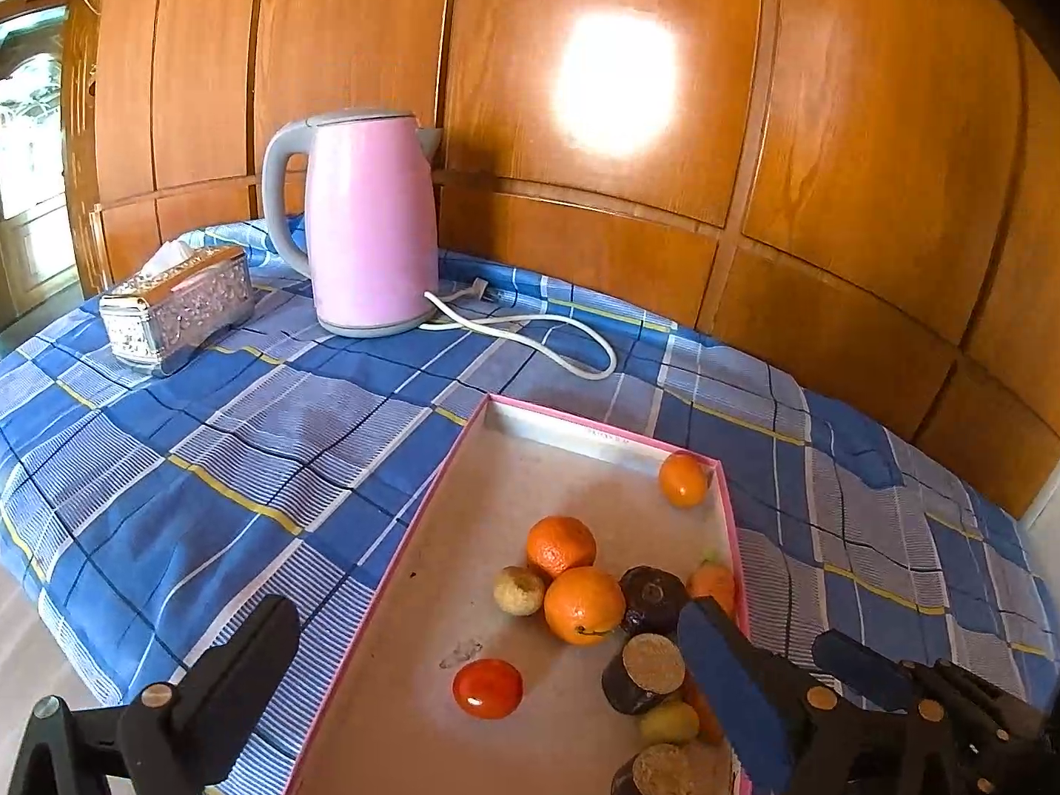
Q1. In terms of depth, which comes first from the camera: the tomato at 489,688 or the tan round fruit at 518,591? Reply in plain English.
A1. It looks like the tomato is nearer.

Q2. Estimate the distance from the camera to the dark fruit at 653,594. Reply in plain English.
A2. Around 227 millimeters.

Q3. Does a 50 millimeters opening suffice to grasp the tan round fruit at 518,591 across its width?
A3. yes

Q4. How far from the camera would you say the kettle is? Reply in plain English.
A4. About 416 millimeters from the camera.

